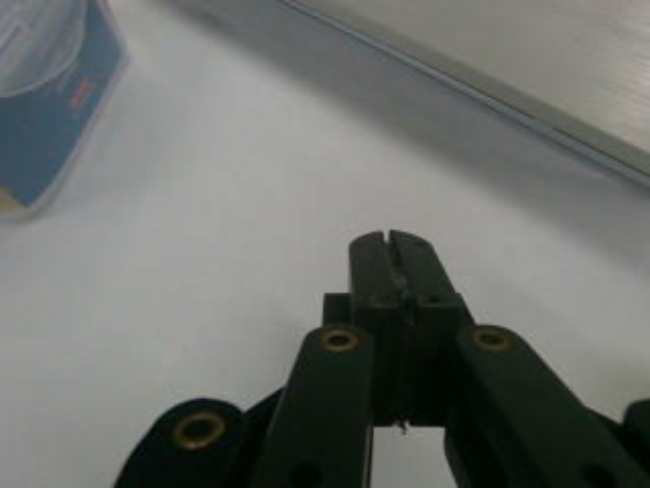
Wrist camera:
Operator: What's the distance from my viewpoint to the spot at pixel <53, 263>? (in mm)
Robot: About 178 mm from the camera.
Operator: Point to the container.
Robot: <11, 92>
